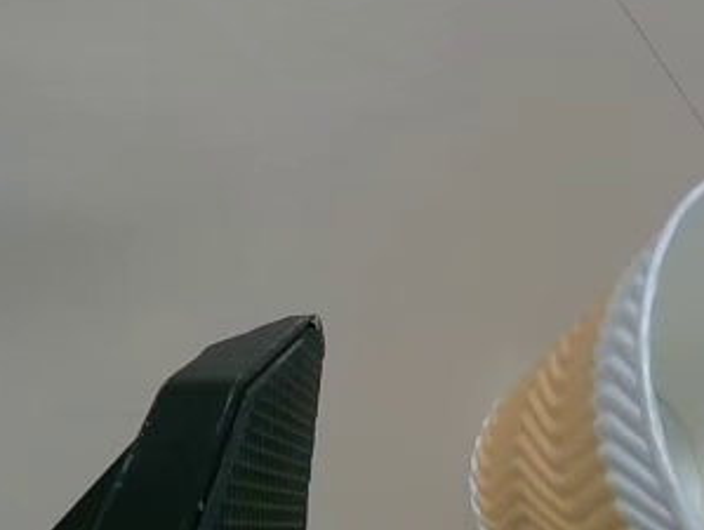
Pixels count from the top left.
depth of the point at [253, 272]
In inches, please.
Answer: Its depth is about 8.1in.
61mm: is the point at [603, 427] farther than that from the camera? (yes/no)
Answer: Yes
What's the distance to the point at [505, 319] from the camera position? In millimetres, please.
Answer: Looks like 220mm.
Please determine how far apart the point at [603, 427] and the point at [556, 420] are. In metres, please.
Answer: My estimate is 0.020m.
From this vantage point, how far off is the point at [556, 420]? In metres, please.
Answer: Somewhere near 0.158m.
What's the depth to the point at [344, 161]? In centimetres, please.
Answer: That's 22.2cm.
